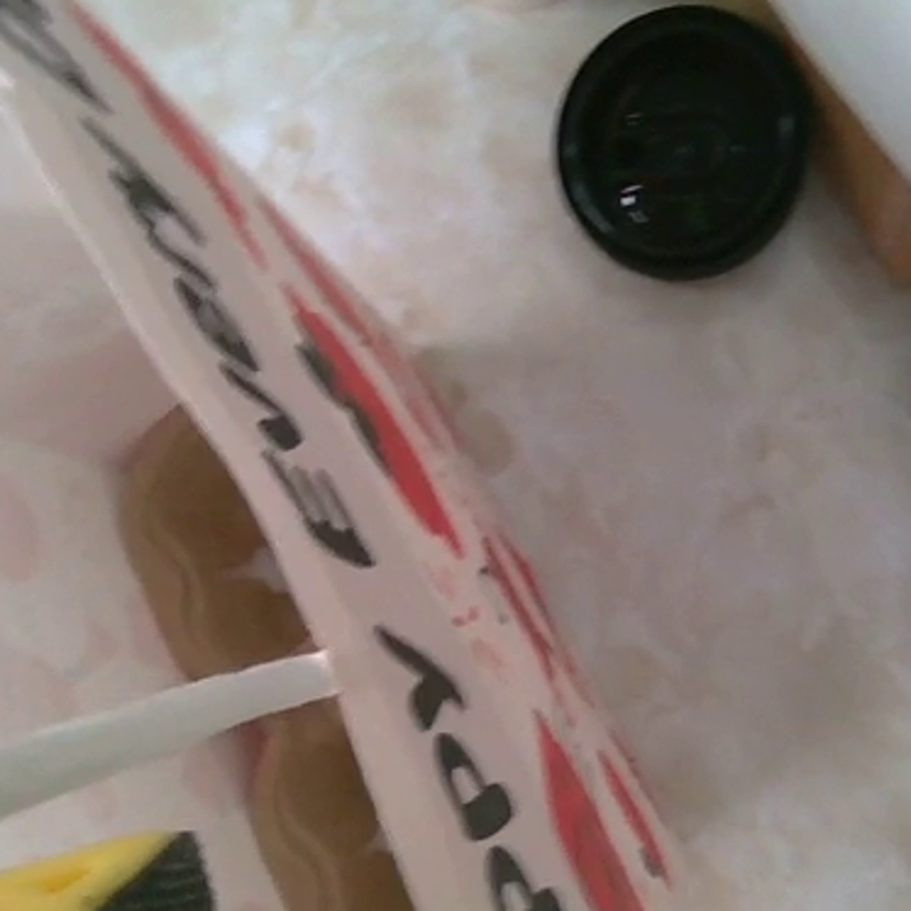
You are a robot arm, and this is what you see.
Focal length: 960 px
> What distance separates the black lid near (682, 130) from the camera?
About 34.9cm.
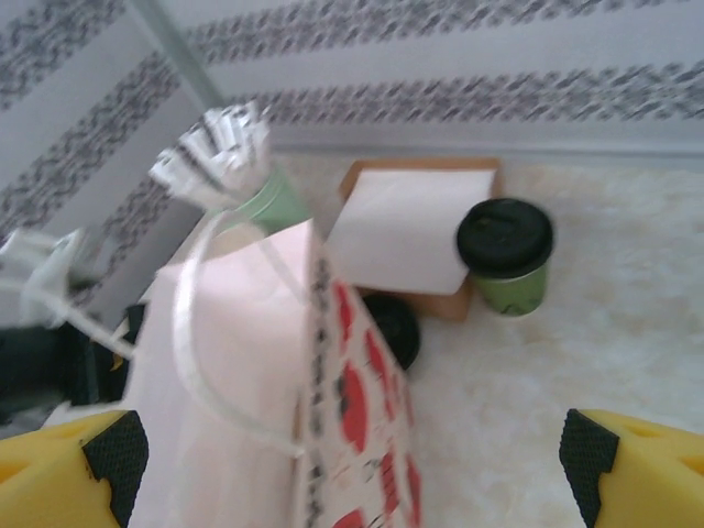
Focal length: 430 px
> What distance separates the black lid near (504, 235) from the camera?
About 38.1cm.
